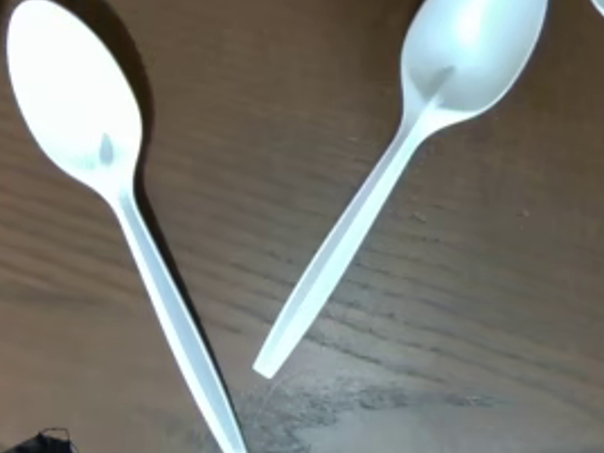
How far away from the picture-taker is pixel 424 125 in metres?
0.234

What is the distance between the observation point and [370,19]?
0.784 ft

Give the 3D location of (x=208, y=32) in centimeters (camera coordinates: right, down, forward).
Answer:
(-3.0, -6.5, 25.0)

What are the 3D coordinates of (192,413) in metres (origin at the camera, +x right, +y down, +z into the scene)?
(-0.038, 0.067, 0.270)

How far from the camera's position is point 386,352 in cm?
25.3

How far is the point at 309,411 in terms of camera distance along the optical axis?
261 millimetres

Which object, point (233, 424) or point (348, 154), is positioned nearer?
point (348, 154)

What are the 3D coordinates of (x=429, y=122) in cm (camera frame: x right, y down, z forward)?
(4.1, -3.3, 23.2)

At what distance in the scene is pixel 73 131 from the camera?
25.4 cm

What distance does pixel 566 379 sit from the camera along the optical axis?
0.793 ft

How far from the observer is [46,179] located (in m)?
0.269

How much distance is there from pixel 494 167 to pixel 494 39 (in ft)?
0.138

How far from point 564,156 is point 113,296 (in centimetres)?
16.3

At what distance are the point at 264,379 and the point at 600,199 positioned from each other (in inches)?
5.17

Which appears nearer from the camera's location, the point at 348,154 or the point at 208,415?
the point at 348,154

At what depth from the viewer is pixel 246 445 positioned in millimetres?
268

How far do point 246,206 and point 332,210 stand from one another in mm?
29

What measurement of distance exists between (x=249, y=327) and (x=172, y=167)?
0.200ft

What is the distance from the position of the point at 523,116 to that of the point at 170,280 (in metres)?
0.133

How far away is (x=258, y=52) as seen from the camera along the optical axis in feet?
0.813

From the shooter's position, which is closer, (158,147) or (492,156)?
(492,156)
